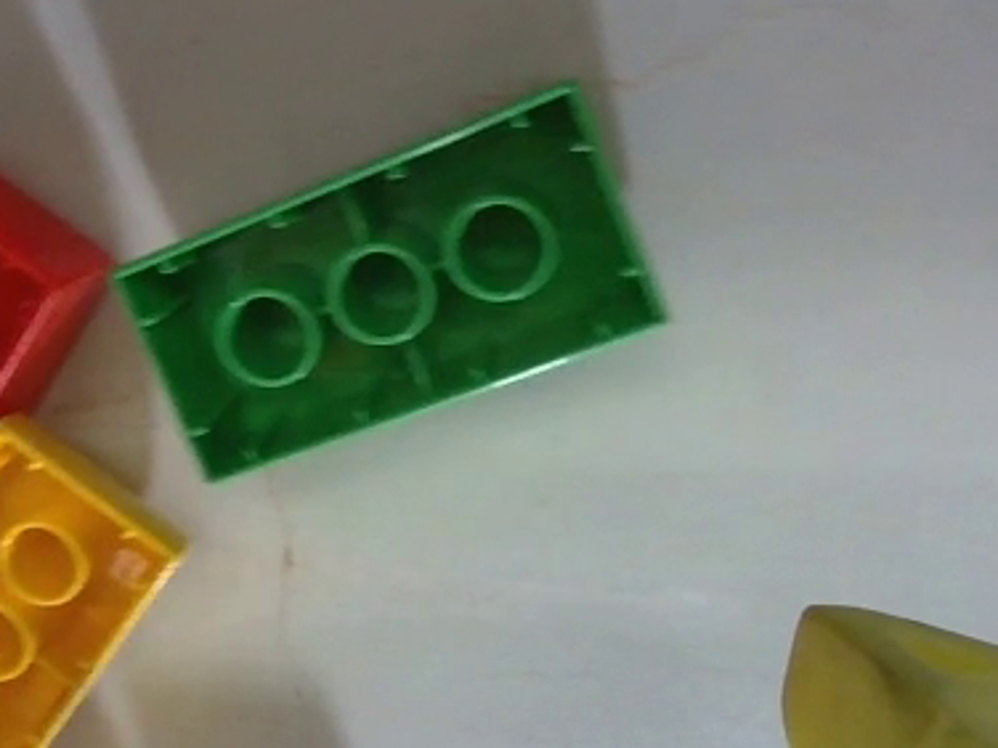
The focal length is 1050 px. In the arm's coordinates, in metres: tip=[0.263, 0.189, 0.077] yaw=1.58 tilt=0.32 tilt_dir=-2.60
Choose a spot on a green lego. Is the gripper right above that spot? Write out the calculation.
Green lego: pixel (471, 261)
Spot straight below the gripper: (448, 427)
Gap right in the picture ≈ 0.004 m
Gap up in the picture ≈ 0.028 m
Picture right, in the arm's axes = (cos(yaw), sin(yaw)) = (cos(1.58), sin(1.58)) = (-0.009, 1.000)
Picture up, in the arm's axes = (-sin(yaw), cos(yaw)) = (-1.000, -0.009)
Move = gap right * picture right + gap up * picture up = 0.004 * (-0.009, 1.000) + 0.028 * (-1.000, -0.009) = (-0.028, 0.004) m
New position = tip + move = (0.263, 0.189) + (-0.028, 0.004) = (0.235, 0.193) m
Distance to move = sqrt((-0.028)^2 + 0.004^2) = 0.028 m
Lined up (within 0.02 m)? 0.028 >= 0.02, so no
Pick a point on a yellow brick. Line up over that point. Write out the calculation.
Yellow brick: pixel (46, 561)
Spot straight below the gripper: (448, 427)
Gap right in the picture ≈ -0.055 m
Gap up in the picture ≈ -0.017 m
Picture right, in the arm's axes = (cos(yaw), sin(yaw)) = (cos(1.58), sin(1.58)) = (-0.009, 1.000)
Picture up, in the arm's axes = (-sin(yaw), cos(yaw)) = (-1.000, -0.009)
Move = gap right * picture right + gap up * picture up = -0.055 * (-0.009, 1.000) + (-0.017) * (-1.000, -0.009) = (0.017, -0.055) m
New position = tip + move = (0.263, 0.189) + (0.017, -0.055) = (0.280, 0.134) m
Distance to move = sqrt(0.017^2 + (-0.055)^2) = 0.058 m
Lined up before moving (within 0.02 m)? 0.058 >= 0.02, so no
